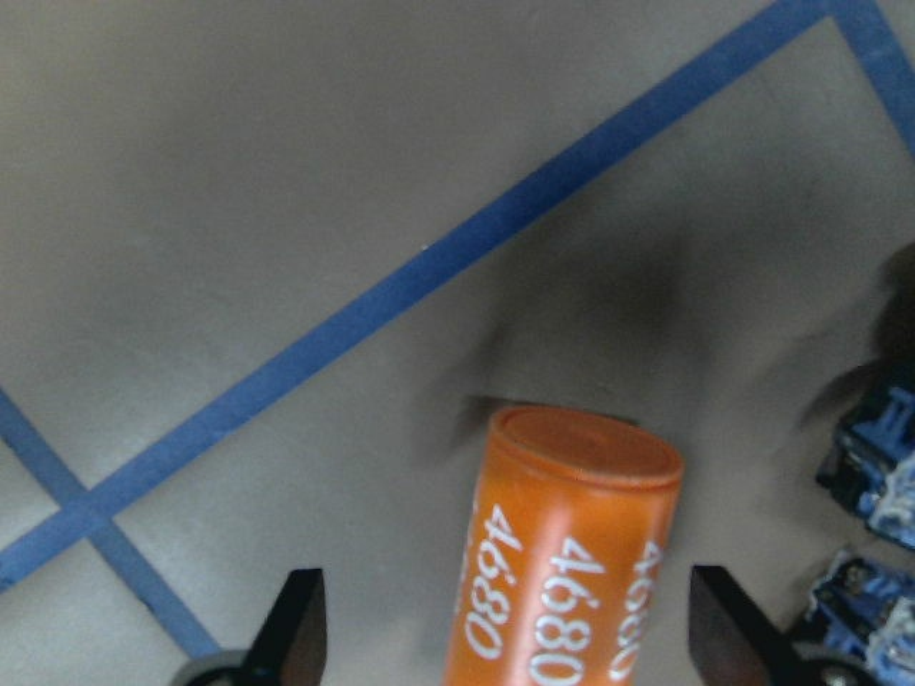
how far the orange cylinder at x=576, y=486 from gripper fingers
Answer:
Approximately 0.039 meters.
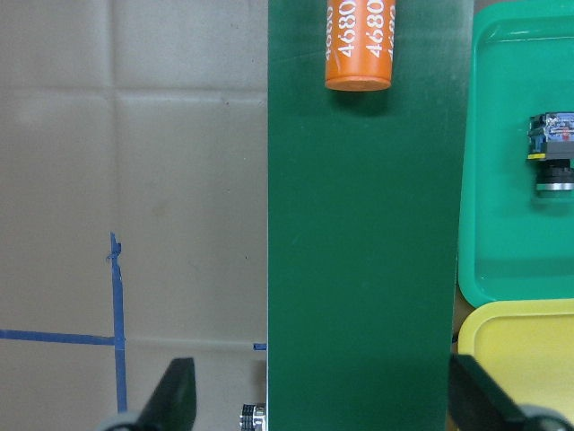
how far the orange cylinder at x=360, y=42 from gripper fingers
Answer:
Approximately 0.203 meters.
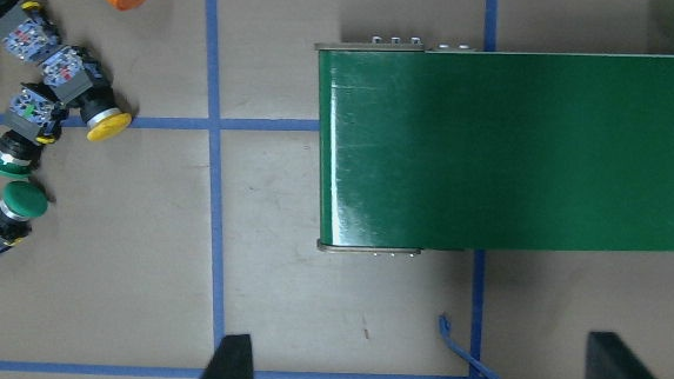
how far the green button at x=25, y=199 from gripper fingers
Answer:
Approximately 0.443 meters.
